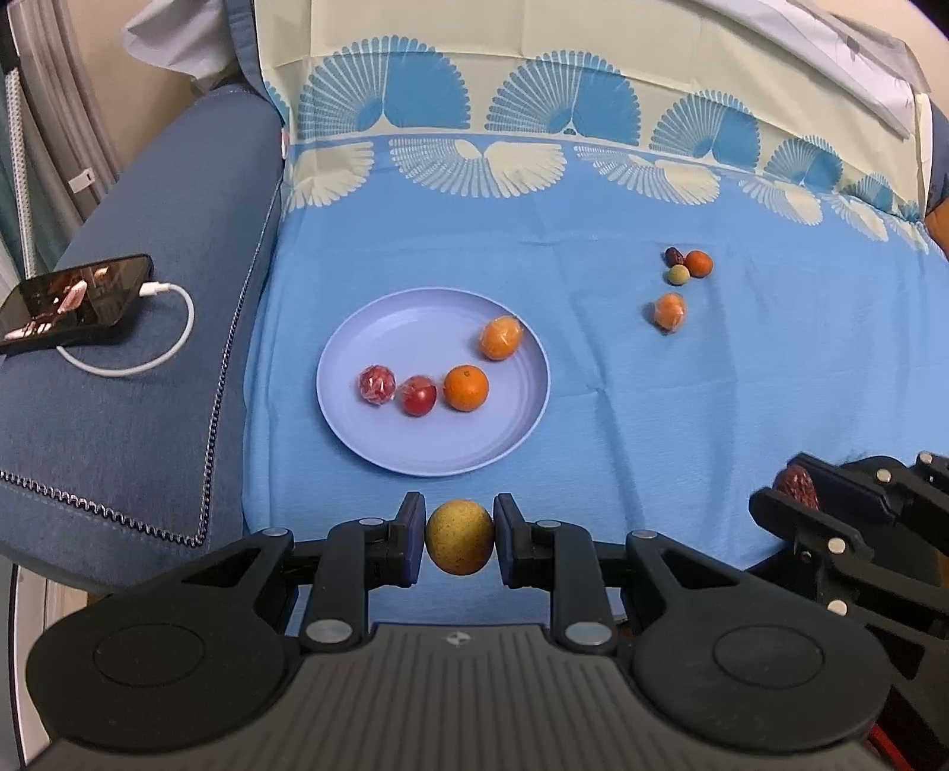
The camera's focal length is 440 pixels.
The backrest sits 55.0 cm from the camera.
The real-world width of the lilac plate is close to 20.1 cm.
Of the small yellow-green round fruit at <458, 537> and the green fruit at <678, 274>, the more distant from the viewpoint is the green fruit.
